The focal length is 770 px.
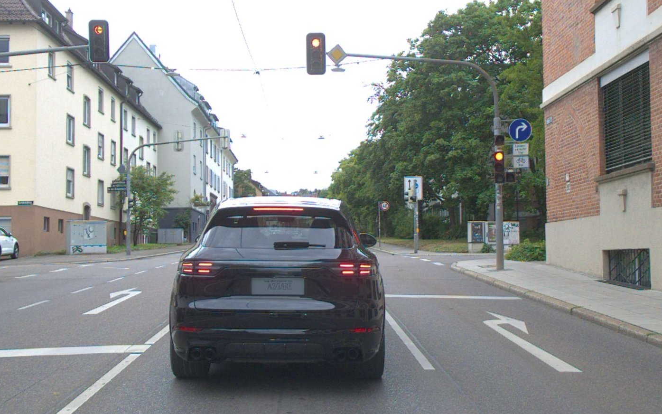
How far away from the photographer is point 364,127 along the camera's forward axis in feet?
213

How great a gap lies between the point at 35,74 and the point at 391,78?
2049cm

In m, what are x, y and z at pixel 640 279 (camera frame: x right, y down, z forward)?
(6.30, 1.41, 15.60)

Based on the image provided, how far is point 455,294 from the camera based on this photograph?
15455 millimetres

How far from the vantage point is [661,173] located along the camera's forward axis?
1438 cm

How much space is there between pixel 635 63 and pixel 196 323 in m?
12.4

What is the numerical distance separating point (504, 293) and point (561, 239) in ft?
15.8

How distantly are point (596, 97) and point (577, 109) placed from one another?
1248mm

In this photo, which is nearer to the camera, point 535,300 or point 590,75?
point 535,300

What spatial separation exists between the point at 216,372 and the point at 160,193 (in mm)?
49147

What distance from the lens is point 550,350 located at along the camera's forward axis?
904 centimetres

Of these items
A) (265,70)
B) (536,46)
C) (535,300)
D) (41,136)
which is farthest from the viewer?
(41,136)

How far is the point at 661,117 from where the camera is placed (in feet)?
47.1

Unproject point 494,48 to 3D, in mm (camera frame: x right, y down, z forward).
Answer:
(9944, -9200, 46774)

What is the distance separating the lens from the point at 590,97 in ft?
58.9

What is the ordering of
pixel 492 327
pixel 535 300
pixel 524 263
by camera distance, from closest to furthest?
pixel 492 327
pixel 535 300
pixel 524 263

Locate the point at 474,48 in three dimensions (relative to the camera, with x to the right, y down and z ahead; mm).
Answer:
(8305, -8694, 44256)

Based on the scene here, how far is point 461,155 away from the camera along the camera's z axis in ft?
150

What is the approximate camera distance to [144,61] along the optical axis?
69.8m

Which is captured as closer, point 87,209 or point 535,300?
point 535,300

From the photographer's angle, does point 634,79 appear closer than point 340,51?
Yes

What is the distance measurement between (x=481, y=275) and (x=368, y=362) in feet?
42.2

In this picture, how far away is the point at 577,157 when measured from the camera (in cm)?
1879
